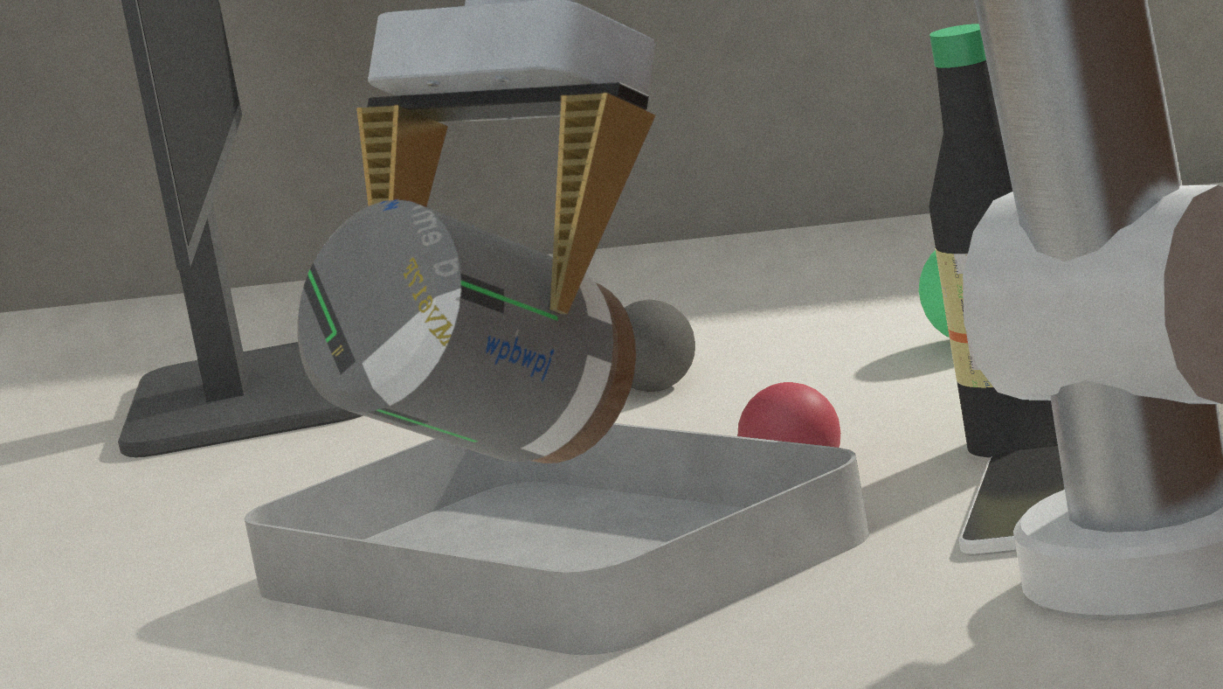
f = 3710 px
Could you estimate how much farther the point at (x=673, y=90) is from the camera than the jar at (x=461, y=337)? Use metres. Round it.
1.4 m
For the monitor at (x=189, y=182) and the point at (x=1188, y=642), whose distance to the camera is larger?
the monitor at (x=189, y=182)
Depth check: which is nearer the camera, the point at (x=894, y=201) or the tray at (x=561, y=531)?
the tray at (x=561, y=531)
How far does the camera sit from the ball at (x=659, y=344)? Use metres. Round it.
2.3 m
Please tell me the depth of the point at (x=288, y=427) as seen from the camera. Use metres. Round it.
2.4 m
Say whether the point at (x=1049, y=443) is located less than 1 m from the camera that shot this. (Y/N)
N
